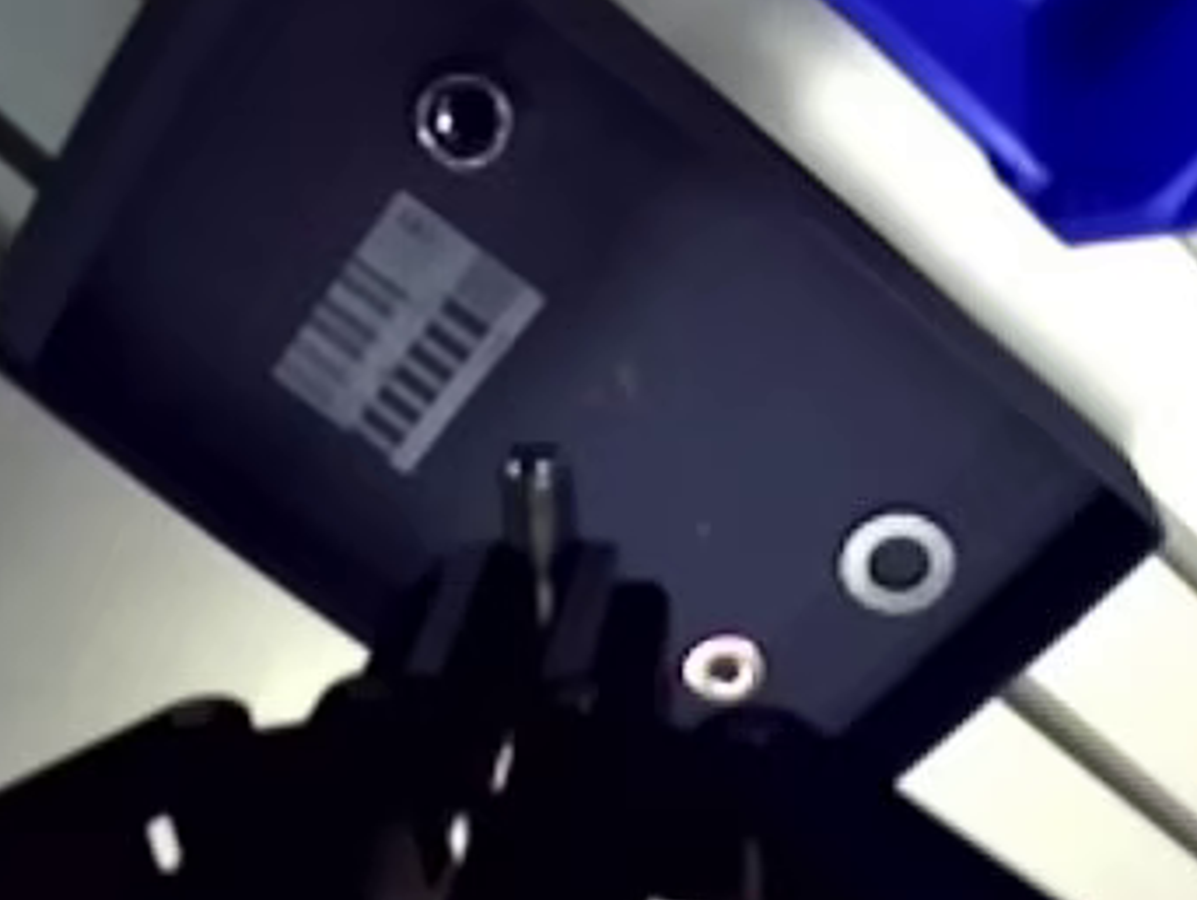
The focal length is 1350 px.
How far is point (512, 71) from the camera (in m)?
0.237
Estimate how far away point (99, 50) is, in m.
0.239
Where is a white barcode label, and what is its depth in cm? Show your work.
Pixel: (421, 316)
Endpoints: (335, 282), (475, 387)
Apparent span = sqrt((475 - 335)^2 + (387 - 282)^2) = 175 px
Real span: about 3.5 cm
Depth = focal length * real span / apparent span = 1350 * 3.5 / 175 = 27.0 cm
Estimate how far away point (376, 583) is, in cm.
27.8
